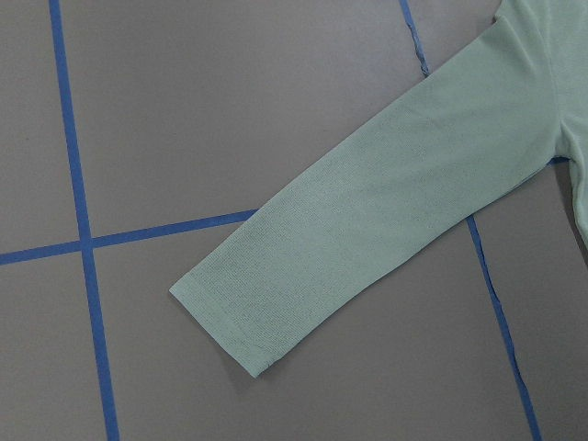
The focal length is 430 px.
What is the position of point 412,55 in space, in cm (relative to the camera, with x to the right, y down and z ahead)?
(14.3, -20.3, 51.8)

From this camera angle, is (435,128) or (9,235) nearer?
(9,235)

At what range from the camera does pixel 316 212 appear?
448 mm

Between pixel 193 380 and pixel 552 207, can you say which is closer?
pixel 193 380

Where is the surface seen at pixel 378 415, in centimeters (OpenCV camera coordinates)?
(8.2, 18.7, 41.5)

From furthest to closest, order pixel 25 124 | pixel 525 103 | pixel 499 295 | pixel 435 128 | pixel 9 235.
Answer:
1. pixel 525 103
2. pixel 435 128
3. pixel 499 295
4. pixel 25 124
5. pixel 9 235

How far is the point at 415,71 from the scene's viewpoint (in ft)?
1.687

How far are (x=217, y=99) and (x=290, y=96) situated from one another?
0.081m

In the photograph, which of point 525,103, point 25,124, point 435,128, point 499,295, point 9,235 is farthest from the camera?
point 525,103

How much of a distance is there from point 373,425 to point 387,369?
5.4cm

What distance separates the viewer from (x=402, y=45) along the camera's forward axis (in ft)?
1.701

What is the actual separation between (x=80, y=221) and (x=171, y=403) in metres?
0.189

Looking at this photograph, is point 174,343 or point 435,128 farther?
point 435,128

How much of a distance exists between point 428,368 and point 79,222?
1.220 feet

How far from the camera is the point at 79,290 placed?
0.390 metres

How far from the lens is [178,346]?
1.297 ft

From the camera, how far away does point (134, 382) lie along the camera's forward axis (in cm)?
38.2

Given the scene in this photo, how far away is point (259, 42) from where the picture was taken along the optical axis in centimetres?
48.3

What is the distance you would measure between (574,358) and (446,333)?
0.509ft

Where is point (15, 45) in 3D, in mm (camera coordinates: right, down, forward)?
(-283, -180, 430)

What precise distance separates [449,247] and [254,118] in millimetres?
256

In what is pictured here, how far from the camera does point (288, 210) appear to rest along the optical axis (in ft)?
1.452

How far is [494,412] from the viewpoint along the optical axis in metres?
0.438
